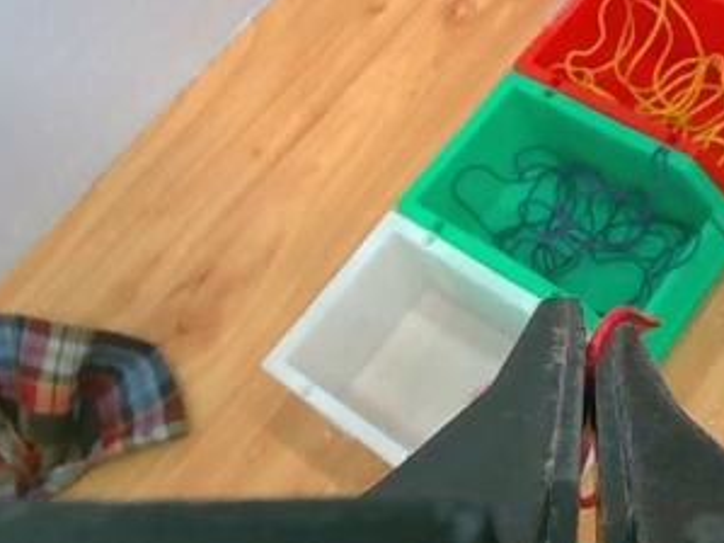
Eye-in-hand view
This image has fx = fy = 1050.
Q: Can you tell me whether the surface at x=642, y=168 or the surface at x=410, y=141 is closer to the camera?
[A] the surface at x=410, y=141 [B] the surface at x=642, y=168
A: [B]
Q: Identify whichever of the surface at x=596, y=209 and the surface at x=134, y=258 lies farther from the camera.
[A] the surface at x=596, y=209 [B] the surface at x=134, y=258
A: [B]
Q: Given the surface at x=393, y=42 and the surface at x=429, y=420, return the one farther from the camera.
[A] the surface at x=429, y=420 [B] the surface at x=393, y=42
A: [B]
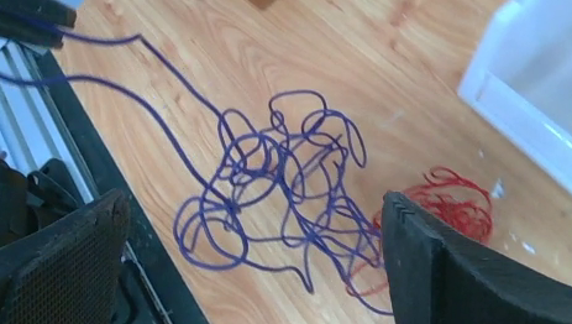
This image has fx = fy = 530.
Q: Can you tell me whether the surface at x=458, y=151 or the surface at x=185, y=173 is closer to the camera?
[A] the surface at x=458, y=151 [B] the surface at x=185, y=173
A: [A]
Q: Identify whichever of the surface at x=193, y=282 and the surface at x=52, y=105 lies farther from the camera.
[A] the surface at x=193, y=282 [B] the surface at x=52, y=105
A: [B]
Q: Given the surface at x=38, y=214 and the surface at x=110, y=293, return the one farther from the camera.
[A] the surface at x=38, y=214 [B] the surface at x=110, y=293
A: [A]
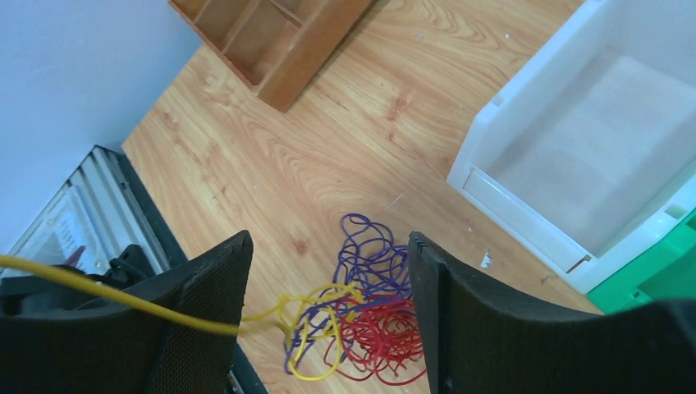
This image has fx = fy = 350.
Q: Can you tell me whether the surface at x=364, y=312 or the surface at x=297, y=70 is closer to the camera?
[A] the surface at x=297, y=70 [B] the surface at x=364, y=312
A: [B]
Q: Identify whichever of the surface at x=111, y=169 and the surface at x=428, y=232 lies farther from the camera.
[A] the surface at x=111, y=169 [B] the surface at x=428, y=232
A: [A]
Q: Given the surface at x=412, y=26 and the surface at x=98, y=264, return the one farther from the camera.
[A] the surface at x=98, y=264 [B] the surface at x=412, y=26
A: [A]
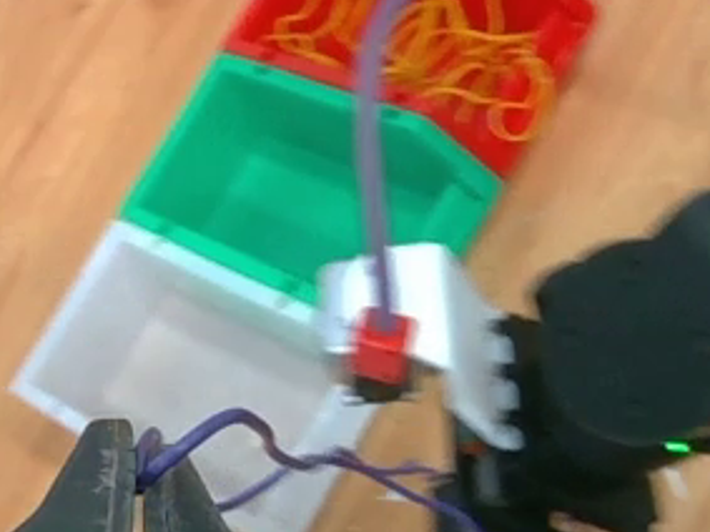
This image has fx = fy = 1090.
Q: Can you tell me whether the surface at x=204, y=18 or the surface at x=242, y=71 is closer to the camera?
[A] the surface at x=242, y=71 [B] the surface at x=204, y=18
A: [A]
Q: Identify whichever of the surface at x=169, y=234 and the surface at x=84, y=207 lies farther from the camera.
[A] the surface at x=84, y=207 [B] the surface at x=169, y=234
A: [A]
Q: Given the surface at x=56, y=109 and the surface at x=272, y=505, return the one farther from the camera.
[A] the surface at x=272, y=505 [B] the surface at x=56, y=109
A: [B]
